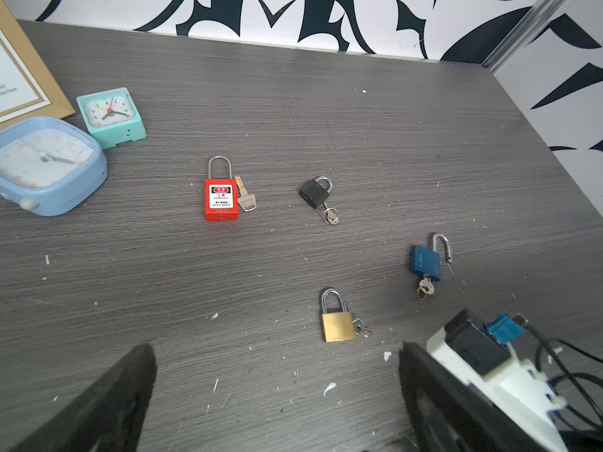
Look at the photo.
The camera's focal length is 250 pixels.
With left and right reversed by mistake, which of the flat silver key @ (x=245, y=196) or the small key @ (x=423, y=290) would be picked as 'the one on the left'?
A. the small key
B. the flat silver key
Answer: A
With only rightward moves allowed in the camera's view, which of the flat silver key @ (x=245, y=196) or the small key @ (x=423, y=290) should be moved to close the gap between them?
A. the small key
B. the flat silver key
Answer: B
